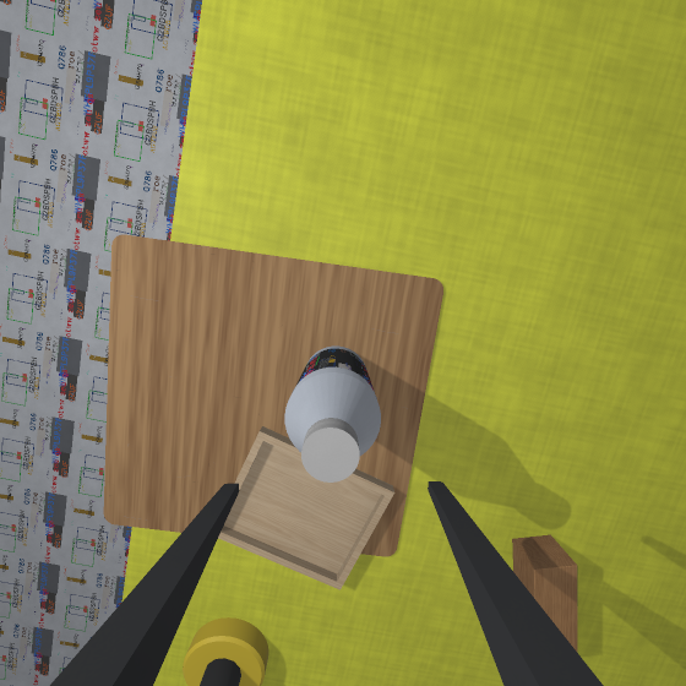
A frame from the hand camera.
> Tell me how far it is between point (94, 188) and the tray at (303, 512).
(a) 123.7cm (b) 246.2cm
a
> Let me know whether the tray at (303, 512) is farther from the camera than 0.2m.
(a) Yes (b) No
a
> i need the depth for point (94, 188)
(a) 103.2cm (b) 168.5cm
a
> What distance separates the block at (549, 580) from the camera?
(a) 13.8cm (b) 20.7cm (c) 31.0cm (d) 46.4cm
c
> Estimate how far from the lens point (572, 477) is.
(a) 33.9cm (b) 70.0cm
a
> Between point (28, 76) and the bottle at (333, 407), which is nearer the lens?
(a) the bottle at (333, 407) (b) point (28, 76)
a
